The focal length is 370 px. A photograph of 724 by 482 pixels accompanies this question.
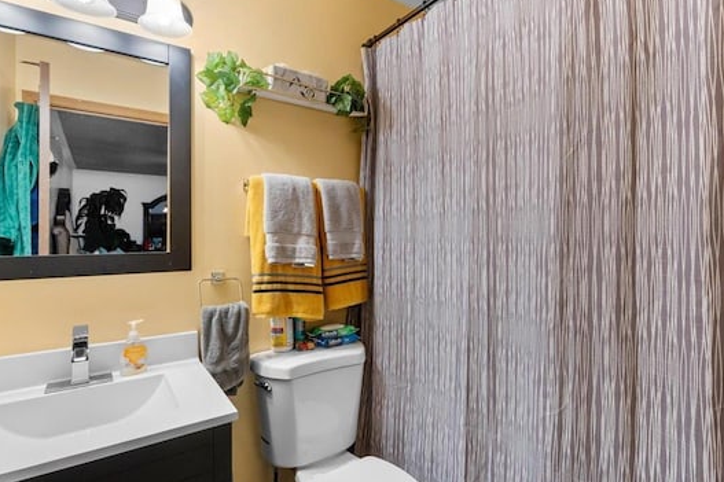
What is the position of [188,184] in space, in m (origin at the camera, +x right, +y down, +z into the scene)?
(-0.62, -0.20, 1.34)

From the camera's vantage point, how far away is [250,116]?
142cm

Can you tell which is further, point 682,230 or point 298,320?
point 298,320

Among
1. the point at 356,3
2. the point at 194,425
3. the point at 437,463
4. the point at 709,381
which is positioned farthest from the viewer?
the point at 356,3

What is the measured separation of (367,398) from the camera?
1.72 m

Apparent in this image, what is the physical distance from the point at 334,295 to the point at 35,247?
1.00 metres

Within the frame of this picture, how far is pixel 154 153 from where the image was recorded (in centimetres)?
129

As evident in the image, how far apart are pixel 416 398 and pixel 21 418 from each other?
1236mm

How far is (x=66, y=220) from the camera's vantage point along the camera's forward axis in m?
1.15

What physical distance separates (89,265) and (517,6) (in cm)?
153

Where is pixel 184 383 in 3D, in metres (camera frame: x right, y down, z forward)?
(-0.54, 0.44, 1.14)

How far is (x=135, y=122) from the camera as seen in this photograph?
126 centimetres

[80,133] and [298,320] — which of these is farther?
[298,320]

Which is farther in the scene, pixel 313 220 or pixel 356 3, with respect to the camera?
pixel 356 3

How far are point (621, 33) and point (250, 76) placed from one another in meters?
1.11

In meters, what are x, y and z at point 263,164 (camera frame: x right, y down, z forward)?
(-0.40, -0.31, 1.51)

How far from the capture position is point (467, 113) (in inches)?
49.3

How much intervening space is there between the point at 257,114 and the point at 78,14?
61 centimetres

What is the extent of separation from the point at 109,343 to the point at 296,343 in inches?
25.4

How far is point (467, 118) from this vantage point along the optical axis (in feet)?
4.11

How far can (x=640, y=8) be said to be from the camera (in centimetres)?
84

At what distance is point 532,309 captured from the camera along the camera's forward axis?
3.50 feet

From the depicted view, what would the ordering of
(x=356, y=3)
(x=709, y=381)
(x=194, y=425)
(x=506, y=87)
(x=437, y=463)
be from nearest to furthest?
(x=709, y=381) → (x=194, y=425) → (x=506, y=87) → (x=437, y=463) → (x=356, y=3)
